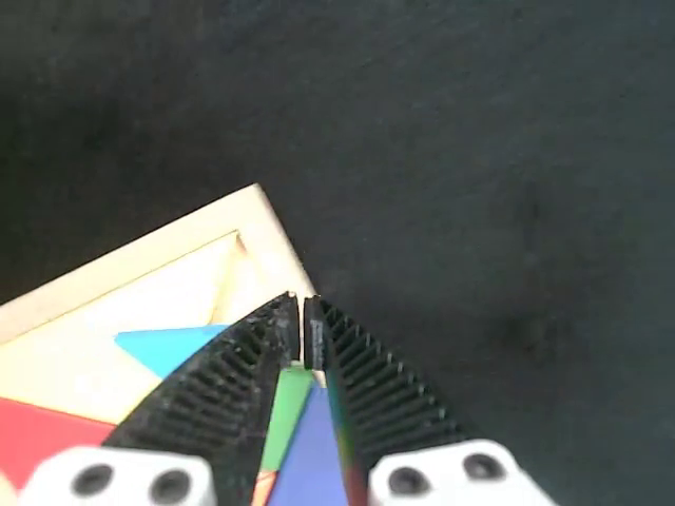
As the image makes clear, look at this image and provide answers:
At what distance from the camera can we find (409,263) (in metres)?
0.158

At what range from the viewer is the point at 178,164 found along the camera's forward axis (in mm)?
139

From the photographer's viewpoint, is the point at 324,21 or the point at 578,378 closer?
the point at 324,21

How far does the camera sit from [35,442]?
5.56 inches

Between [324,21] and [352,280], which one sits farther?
[352,280]

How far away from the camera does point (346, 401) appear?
9.4 centimetres

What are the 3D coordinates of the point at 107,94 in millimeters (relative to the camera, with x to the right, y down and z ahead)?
(-62, -42, 132)

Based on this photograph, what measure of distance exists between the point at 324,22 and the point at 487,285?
9.8 centimetres

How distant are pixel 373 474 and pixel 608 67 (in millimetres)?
141

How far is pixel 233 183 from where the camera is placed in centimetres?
14.1

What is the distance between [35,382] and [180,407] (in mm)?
78

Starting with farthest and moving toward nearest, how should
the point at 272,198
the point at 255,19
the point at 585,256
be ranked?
the point at 585,256
the point at 272,198
the point at 255,19

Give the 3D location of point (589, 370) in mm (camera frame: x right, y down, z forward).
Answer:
(94, 46, 177)

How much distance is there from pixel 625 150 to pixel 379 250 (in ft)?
0.289

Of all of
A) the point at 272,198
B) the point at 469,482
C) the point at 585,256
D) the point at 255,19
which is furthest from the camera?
the point at 585,256

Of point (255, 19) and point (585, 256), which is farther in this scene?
point (585, 256)

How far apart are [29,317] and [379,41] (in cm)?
12.3

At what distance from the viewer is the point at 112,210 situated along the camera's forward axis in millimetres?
141

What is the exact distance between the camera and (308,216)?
0.488 feet

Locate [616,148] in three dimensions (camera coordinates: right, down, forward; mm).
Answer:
(93, -32, 158)

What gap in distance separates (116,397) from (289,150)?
0.296 feet

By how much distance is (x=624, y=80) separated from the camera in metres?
0.152

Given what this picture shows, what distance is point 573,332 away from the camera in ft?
0.565
